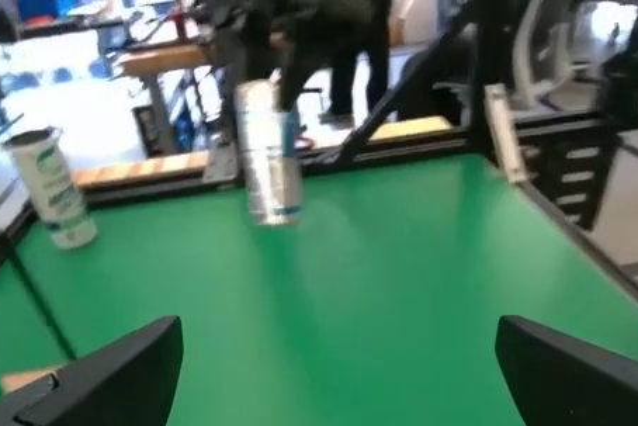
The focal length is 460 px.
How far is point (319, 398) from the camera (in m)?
0.405
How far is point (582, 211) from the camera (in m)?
0.811
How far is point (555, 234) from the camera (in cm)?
54.9
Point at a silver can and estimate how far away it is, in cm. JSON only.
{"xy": [267, 128], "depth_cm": 43.3}
